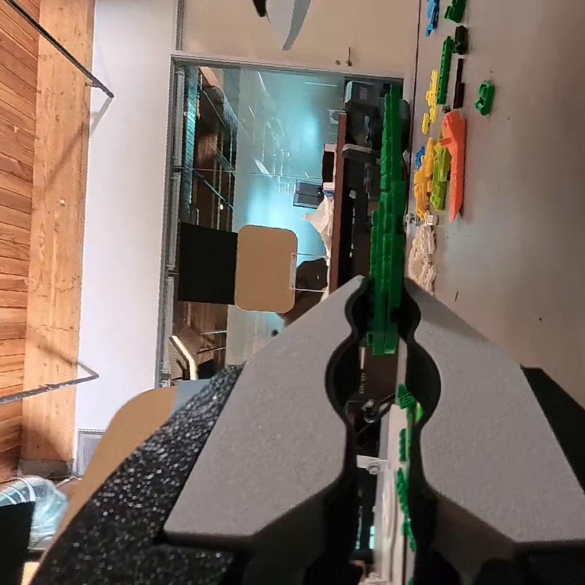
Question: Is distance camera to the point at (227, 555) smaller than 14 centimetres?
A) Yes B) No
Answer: A

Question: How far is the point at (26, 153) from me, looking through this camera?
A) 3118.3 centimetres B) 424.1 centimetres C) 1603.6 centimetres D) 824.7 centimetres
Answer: B

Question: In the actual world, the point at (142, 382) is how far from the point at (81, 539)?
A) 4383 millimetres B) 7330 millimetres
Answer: A

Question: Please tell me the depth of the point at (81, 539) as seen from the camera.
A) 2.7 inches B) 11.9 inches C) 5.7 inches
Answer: A

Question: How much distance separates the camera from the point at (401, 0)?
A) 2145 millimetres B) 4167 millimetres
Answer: B

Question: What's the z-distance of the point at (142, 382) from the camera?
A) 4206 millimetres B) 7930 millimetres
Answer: A

